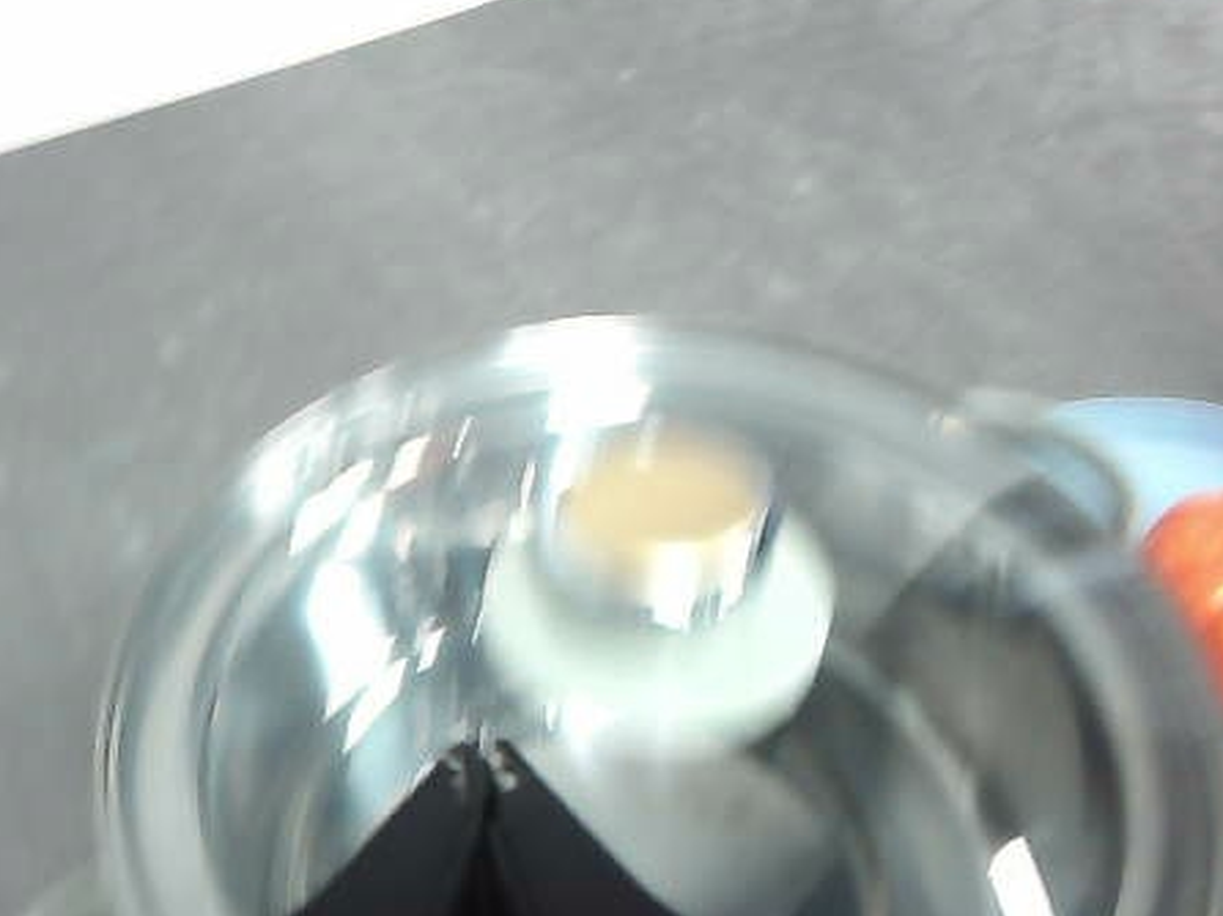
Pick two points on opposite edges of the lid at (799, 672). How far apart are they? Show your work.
Real span ≈ 23.9 cm
Edges: (121, 656), (1201, 682)
Span in the image = √((1201 - 121)² + (682 - 656)²) = 1080 px
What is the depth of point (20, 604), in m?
0.485
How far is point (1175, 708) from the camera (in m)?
0.267
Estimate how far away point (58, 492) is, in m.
0.526
